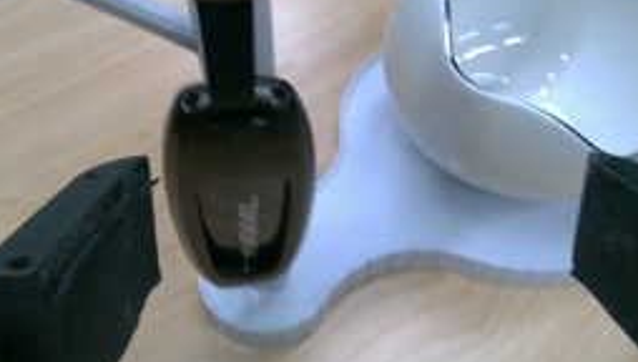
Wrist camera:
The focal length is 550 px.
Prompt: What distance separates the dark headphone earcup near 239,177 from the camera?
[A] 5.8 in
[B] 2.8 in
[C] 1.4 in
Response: A

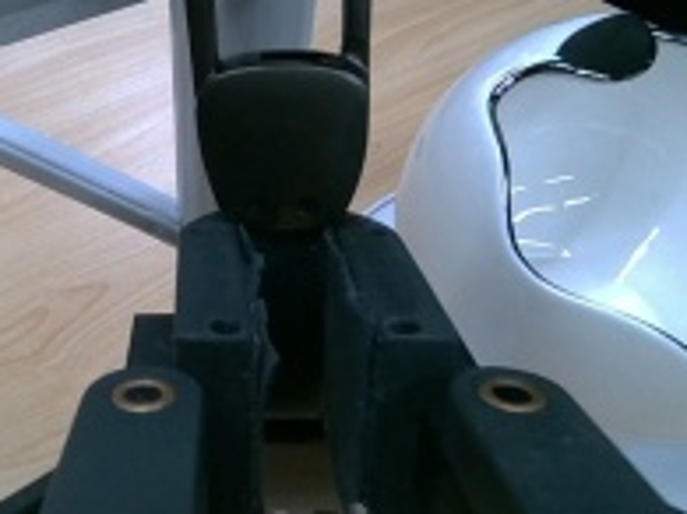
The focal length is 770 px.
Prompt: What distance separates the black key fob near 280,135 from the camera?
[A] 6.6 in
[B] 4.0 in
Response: B

